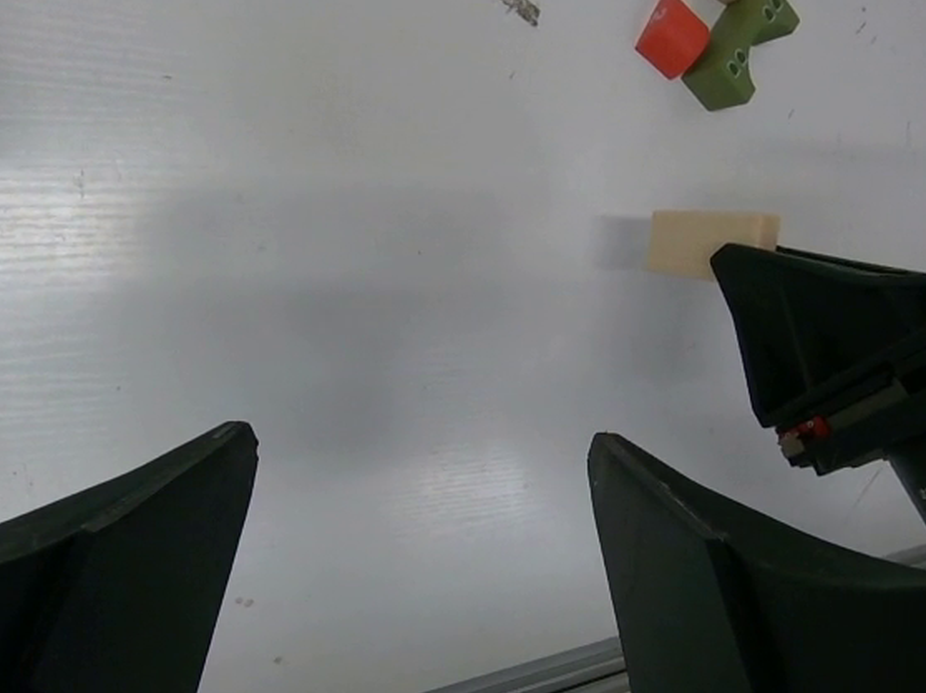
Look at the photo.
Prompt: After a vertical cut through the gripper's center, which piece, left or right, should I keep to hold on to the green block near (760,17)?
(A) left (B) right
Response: (B) right

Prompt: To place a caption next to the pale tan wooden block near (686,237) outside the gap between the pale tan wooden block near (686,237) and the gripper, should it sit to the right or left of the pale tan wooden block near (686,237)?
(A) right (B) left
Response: (A) right

